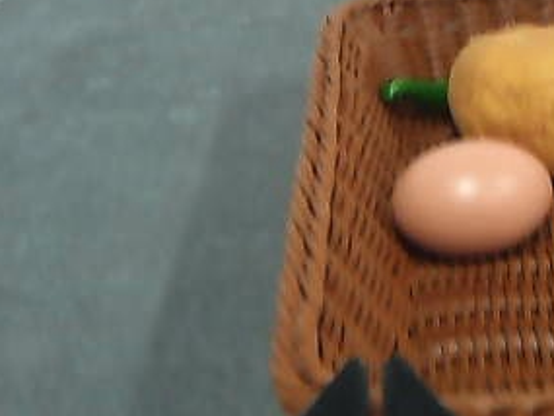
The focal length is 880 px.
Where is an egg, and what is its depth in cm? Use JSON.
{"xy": [471, 195], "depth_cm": 30.9}
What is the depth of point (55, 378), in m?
0.313
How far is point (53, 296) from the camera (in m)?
0.353
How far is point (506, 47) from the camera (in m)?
0.354
